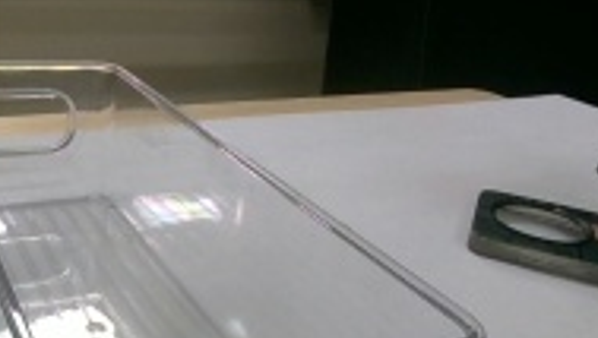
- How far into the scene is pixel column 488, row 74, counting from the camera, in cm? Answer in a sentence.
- From the lens, pixel column 488, row 74 is about 176.3 cm away.
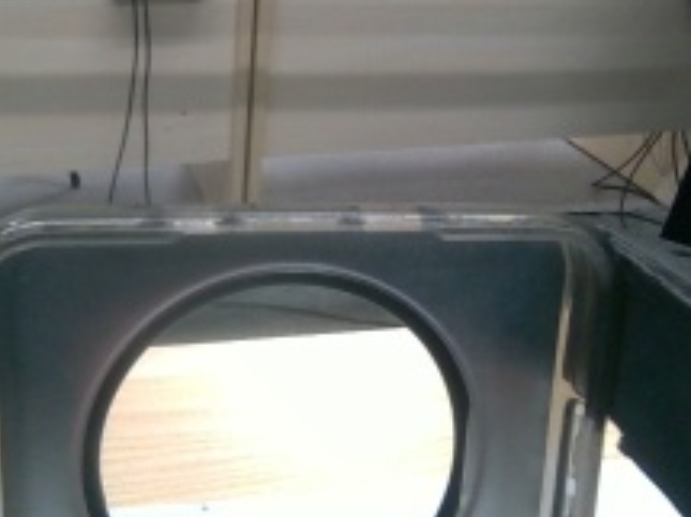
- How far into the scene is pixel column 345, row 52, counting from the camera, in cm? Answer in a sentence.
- From the lens, pixel column 345, row 52 is about 137.6 cm away.
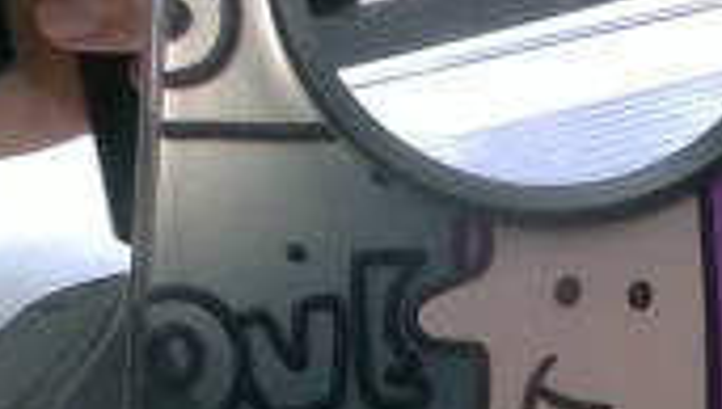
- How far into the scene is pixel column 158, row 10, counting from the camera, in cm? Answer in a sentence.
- From the lens, pixel column 158, row 10 is about 8.4 cm away.
